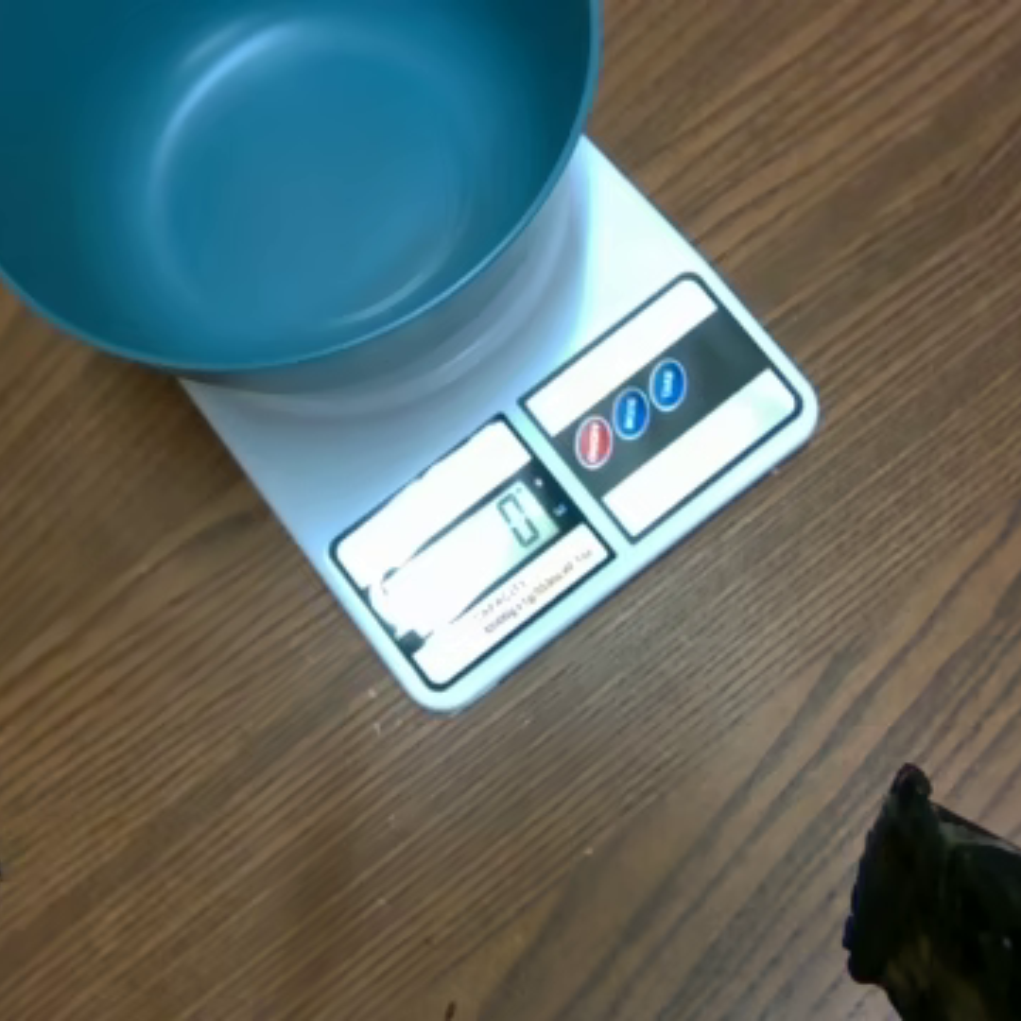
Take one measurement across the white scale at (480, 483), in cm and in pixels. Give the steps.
True size ≈ 15.1 cm
Edges: (309, 557), (704, 261)
Apparent size = sqrt((704 - 309)^2 + (557 - 261)^2) = 494 px
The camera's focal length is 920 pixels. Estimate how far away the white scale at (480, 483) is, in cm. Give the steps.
Distance = focal length * true size / apparent size = 920 * 15.1 / 494 = 28.1 cm
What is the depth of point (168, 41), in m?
0.286
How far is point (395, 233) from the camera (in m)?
0.280
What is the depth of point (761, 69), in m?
0.317
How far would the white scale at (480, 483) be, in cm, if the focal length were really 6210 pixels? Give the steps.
Distance = focal length * true size / apparent size = 6210 * 15.1 / 494 = 189.8 cm
